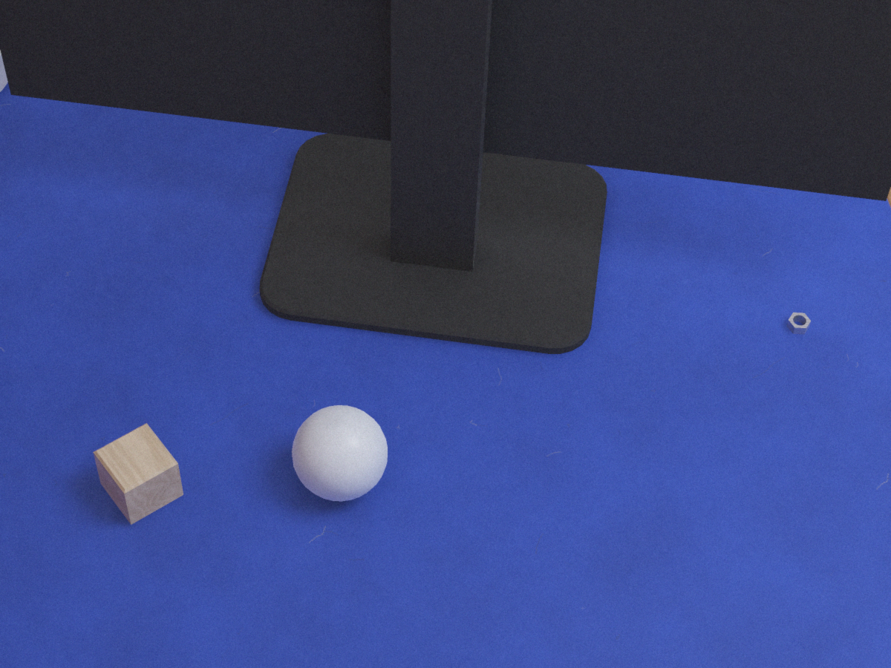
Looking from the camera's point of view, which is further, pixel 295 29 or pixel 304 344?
pixel 304 344

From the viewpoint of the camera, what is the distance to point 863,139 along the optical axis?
1005 mm

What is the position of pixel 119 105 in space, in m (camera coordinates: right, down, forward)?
(-0.209, -0.147, 1.075)

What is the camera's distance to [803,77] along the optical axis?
97.5 cm

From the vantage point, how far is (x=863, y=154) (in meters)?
1.01

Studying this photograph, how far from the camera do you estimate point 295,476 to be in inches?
39.99

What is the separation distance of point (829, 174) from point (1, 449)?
0.54 meters

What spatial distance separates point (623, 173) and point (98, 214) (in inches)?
14.47

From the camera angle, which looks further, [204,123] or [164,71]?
[204,123]

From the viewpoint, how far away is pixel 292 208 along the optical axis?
3.745ft

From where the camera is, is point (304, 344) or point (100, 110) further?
point (100, 110)

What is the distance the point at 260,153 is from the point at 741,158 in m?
0.35

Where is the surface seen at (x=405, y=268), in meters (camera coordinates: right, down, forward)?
(-0.027, -0.044, 1.110)

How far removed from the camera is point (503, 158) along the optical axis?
1.18 m

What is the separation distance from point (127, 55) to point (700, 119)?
1.168 feet

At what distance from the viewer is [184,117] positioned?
1.21m

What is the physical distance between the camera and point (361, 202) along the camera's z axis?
1.15 meters
